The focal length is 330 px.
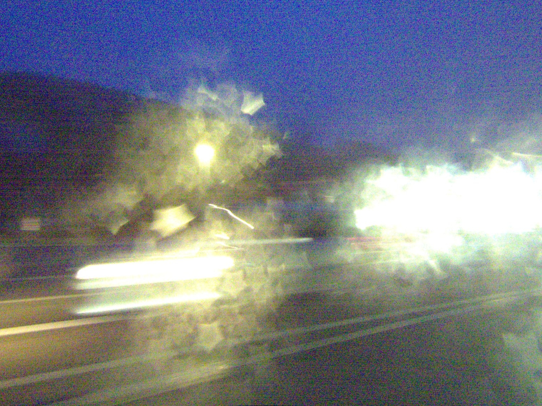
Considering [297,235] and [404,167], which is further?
[404,167]

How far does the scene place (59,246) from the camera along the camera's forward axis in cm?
966

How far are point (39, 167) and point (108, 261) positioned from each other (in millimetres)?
44545

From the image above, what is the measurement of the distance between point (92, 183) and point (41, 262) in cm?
3260

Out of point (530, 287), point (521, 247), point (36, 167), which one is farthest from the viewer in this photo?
point (36, 167)

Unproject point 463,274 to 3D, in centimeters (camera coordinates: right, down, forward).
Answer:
(407, 145, 709)

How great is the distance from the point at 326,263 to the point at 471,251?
7.62 m

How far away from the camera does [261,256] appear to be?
14.7ft

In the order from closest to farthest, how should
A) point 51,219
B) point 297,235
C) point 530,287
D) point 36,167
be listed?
point 297,235 → point 530,287 → point 36,167 → point 51,219

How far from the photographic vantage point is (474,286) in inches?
245

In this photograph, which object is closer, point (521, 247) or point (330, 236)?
point (330, 236)

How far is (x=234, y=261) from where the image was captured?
4540 mm

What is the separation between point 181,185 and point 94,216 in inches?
410

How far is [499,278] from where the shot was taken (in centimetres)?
676

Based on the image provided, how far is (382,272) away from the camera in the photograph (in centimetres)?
546

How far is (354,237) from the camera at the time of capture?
525cm

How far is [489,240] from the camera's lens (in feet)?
45.6

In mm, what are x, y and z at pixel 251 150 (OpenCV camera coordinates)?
(-2349, -6185, 40437)

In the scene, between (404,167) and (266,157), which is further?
(266,157)

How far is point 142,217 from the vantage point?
3995 centimetres

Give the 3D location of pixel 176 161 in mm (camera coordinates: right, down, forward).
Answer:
(-10035, -4200, 35475)

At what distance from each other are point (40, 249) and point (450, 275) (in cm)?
1002

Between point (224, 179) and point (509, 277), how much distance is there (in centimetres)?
4573
